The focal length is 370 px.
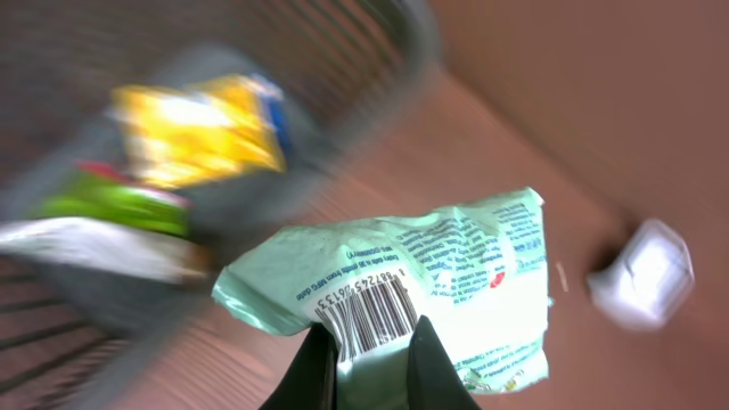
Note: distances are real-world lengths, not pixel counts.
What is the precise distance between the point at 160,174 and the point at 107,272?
0.414 ft

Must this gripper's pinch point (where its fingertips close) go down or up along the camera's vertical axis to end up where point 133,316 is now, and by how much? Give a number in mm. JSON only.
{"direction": "down", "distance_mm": 90}

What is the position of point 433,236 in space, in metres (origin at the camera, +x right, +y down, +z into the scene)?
(0.017, 0.008, 0.095)

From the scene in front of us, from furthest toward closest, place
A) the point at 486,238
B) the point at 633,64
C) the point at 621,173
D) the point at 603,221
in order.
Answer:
the point at 603,221, the point at 621,173, the point at 633,64, the point at 486,238

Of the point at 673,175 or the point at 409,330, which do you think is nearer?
the point at 409,330

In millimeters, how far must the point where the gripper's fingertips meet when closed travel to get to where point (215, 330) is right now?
423

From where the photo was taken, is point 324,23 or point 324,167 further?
point 324,23

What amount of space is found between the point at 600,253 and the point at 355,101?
0.512 meters

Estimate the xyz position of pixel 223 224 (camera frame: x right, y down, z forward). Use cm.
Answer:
(-17.6, 2.3, 45.6)

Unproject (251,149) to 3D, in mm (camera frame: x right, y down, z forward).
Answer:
(-146, -71, 466)

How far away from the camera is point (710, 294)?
0.681 meters

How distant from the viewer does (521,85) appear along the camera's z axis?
59.0 centimetres

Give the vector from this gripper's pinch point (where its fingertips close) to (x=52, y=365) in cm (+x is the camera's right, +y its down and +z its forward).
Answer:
(-25.7, 9.7, 20.5)

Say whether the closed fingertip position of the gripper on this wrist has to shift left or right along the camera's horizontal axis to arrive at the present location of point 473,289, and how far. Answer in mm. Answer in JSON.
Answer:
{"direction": "right", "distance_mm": 28}

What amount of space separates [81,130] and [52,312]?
19.9cm

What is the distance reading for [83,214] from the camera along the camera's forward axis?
0.389 meters

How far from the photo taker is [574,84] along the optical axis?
1.756ft

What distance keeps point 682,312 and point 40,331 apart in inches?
36.28

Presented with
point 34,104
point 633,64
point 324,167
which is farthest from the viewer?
point 633,64

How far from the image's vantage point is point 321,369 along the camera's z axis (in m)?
0.068

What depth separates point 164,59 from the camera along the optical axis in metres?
0.447

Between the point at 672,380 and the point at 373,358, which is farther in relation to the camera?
the point at 672,380

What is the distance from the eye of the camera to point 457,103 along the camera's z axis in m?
0.632

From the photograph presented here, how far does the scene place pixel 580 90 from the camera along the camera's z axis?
0.535 meters

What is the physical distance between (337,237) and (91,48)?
16.32 inches

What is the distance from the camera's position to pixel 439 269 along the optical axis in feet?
0.294

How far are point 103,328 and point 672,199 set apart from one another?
0.806m
